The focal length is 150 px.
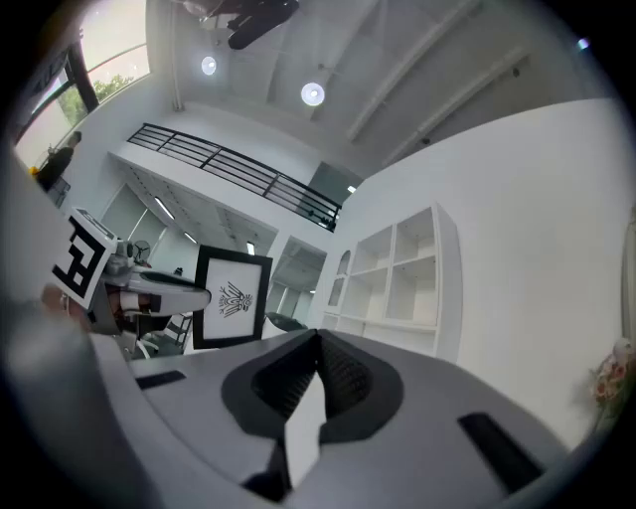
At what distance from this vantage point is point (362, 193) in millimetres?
2543

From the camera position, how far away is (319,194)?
345.8cm

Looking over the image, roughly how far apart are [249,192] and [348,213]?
76.49 inches

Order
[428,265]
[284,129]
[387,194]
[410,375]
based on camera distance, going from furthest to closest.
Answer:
[284,129]
[387,194]
[428,265]
[410,375]

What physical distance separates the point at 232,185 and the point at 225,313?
3144 millimetres

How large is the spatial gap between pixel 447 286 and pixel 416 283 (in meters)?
0.330

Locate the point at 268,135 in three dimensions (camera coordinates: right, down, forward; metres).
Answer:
(-1.375, -3.255, 3.336)

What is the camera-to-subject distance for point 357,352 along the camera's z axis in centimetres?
7.2

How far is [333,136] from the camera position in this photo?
3270mm

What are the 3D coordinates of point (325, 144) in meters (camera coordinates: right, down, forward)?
(0.166, -2.973, 3.498)

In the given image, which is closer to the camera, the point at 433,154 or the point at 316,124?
the point at 433,154

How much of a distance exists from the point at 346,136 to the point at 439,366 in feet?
14.469

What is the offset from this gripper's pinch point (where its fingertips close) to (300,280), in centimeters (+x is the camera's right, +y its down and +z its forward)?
(-66.2, 87.5, 518.0)

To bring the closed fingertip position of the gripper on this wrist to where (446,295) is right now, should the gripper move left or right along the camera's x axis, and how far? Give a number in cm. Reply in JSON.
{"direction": "right", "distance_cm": 52.0}

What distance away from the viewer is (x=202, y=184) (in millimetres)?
2286

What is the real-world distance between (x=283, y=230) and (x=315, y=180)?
7.303 feet

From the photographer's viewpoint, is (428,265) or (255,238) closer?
(428,265)

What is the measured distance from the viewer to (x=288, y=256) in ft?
13.469

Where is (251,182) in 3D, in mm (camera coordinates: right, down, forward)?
(-1448, -1562, 2881)

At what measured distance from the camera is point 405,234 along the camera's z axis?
90.1 cm

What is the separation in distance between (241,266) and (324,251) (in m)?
2.663

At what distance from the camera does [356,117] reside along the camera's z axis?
2.693m

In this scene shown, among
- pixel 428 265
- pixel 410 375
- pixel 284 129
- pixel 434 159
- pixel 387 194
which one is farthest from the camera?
pixel 284 129

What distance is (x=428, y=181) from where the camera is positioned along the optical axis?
3.504 feet

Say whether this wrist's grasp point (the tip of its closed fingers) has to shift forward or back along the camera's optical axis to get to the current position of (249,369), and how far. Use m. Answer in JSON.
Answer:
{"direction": "back", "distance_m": 0.053}

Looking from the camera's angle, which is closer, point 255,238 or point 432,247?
point 432,247

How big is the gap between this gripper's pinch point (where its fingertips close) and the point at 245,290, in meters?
0.149
